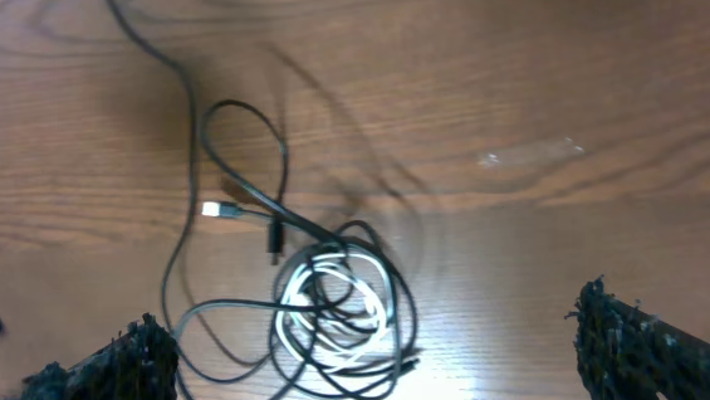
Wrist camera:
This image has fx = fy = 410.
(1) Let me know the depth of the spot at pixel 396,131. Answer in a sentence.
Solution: The distance between the lens and the spot at pixel 396,131 is 0.367 metres.
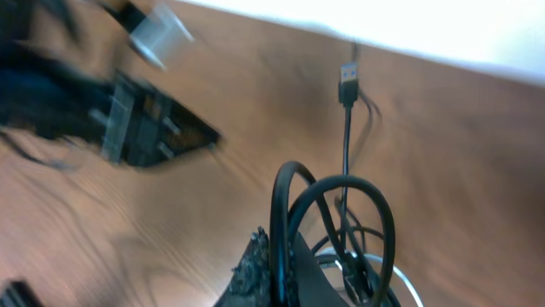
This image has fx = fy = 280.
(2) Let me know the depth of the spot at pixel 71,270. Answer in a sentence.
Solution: The distance between the lens and the spot at pixel 71,270 is 0.519 metres.
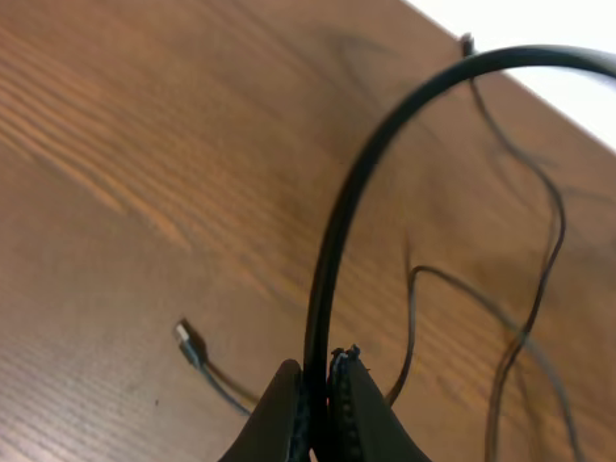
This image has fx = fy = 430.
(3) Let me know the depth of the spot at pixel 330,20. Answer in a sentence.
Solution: The distance between the lens and the spot at pixel 330,20 is 0.427 metres.
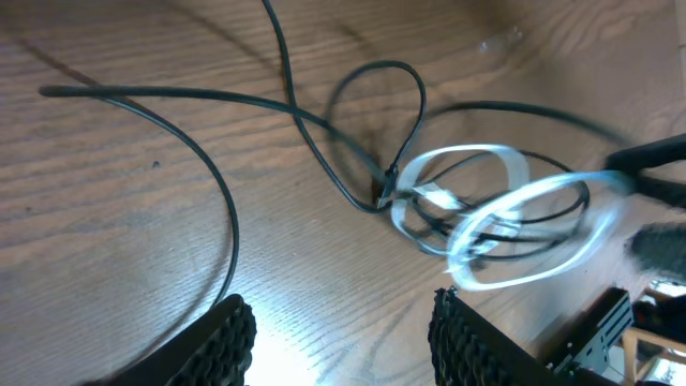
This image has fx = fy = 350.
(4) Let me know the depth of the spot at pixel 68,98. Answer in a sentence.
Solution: The distance between the lens and the spot at pixel 68,98 is 0.220 metres.
